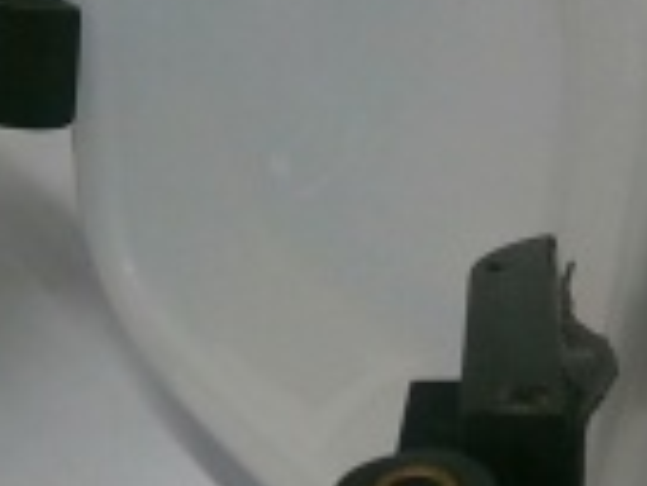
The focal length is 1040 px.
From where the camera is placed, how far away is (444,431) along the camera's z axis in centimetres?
8.5

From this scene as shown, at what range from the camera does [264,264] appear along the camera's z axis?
0.197 meters

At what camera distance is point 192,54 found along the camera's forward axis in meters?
0.189

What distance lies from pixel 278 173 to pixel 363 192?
0.070ft

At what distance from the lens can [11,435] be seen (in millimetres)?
256

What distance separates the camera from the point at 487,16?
12.6 cm

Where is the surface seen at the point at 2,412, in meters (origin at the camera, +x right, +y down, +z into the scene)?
(-0.073, 0.040, 0.262)

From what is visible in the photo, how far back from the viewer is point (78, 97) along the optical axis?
209 millimetres

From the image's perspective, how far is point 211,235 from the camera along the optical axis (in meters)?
0.206

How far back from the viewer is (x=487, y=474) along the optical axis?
0.070m

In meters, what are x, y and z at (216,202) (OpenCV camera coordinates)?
(-0.019, -0.007, 0.201)

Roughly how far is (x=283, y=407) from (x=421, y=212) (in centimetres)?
6.0

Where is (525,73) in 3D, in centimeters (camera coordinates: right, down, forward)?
(2.4, -2.0, 12.1)

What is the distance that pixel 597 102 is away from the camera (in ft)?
0.343
